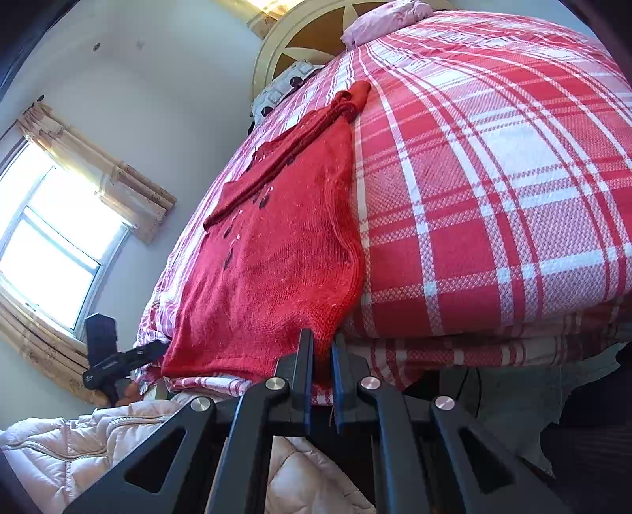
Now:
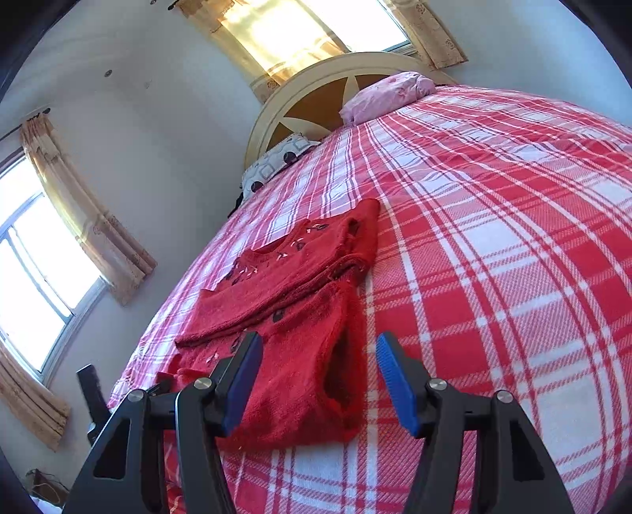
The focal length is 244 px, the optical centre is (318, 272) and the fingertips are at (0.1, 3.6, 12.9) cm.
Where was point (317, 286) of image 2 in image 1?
[320, 130]
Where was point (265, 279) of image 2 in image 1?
[280, 150]
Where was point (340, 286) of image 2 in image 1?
[337, 124]
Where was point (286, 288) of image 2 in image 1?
[296, 139]
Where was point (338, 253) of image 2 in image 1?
[334, 105]
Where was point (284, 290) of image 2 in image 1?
[294, 141]
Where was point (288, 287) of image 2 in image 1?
[298, 138]
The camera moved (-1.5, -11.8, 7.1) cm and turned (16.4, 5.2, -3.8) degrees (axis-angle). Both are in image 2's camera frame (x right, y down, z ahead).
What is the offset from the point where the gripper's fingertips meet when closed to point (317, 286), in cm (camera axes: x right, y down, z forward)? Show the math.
In image 1: (320, 130)
Lens distortion: too large to triangulate
Depth by eye ≈ 26.4 cm
Right of the camera = (x - centre x) · depth / focal length = (317 - 318) · 26.4 / 244 = -0.1 cm
Down from the camera = (y - centre y) · depth / focal length = (286 - 272) · 26.4 / 244 = 1.5 cm
Offset = (right, down, depth) - fingertips = (-0.1, 1.5, 26.4) - (0.1, 3.6, 12.9) = (-0.2, -2.1, 13.5) cm
Would closing now pinch that exact spot? no
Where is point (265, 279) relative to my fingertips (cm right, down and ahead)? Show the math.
In image 1: (280, 150)
Lens distortion: too large to triangulate
Depth by eye ≈ 36.8 cm
Right of the camera = (x - centre x) · depth / focal length = (265 - 318) · 36.8 / 244 = -8.0 cm
Down from the camera = (y - centre y) · depth / focal length = (279 - 272) · 36.8 / 244 = 1.1 cm
Offset = (right, down, depth) - fingertips = (-8.0, 1.1, 36.8) - (0.1, 3.6, 12.9) = (-8.1, -2.5, 23.9) cm
Would closing now pinch that exact spot? no
